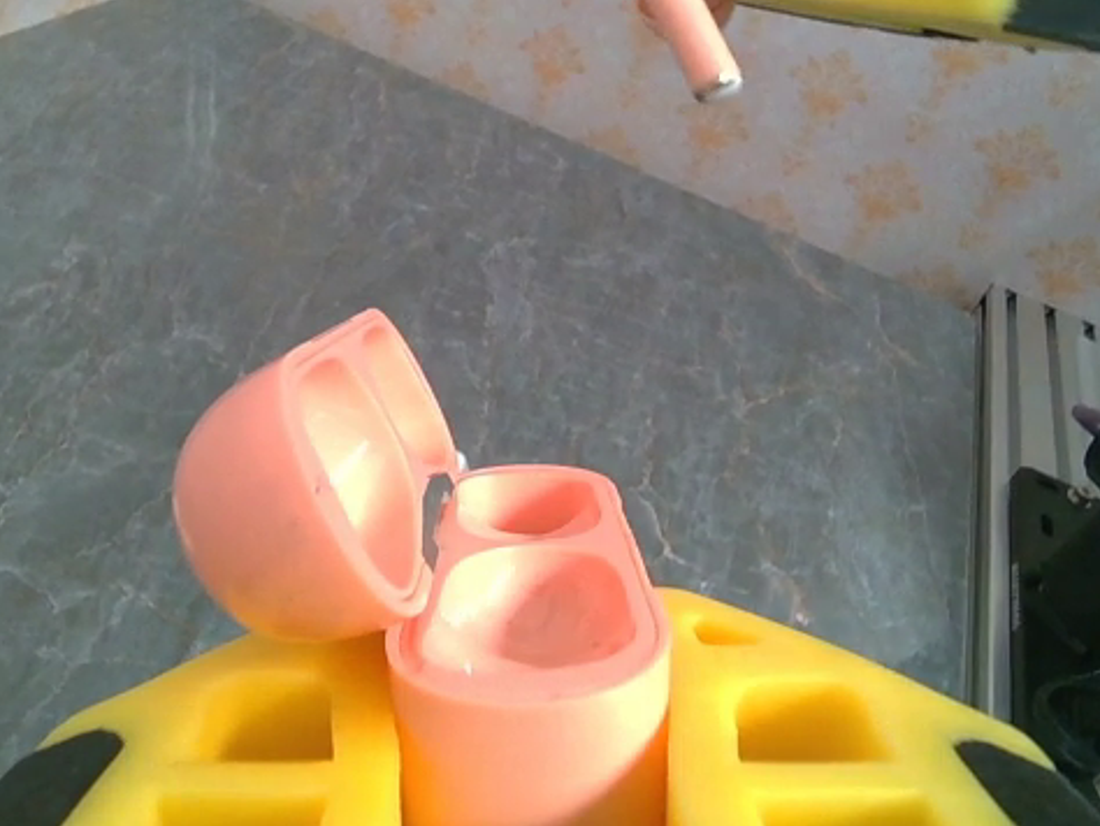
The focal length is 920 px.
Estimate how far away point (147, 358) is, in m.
0.44
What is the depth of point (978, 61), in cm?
62.6
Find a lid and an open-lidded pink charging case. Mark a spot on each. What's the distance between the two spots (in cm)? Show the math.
Lid: at (309, 465), depth ≈ 5.9 cm
Open-lidded pink charging case: at (525, 650), depth ≈ 6.9 cm
Difference in the image plane ≈ 2.1 cm
Depth difference = 6.9 - 5.9 = 1.0 cm
Straight-line distance = sqrt(difference in the image plane^2 + depth difference^2) = sqrt(2.1^2 + 1.0^2) = 2.3 cm
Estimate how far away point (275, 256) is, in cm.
52.5
